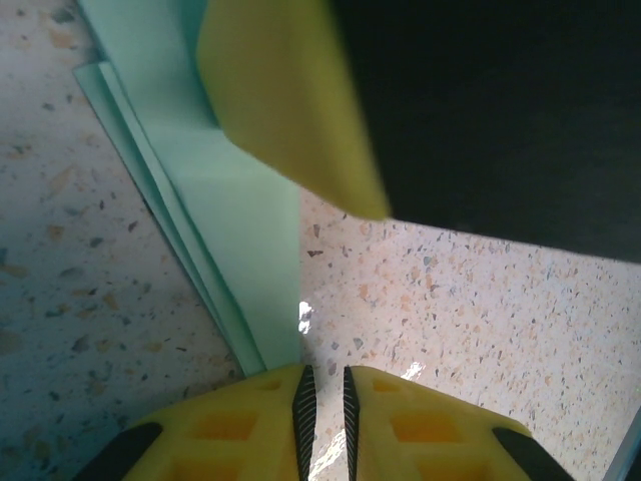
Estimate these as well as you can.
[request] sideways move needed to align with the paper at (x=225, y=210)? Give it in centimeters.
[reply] Close to 2.0 centimetres to the left.
